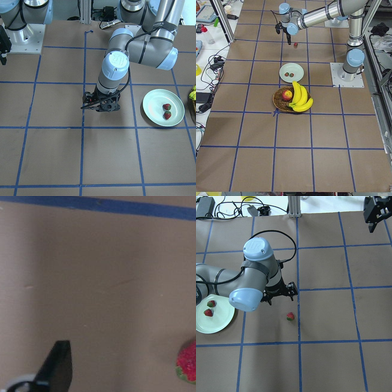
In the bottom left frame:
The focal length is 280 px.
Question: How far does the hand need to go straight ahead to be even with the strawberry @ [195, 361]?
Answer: Roughly 7.3 centimeters ahead of the tips.

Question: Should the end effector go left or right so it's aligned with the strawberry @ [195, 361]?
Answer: The strawberry @ [195, 361]? right.

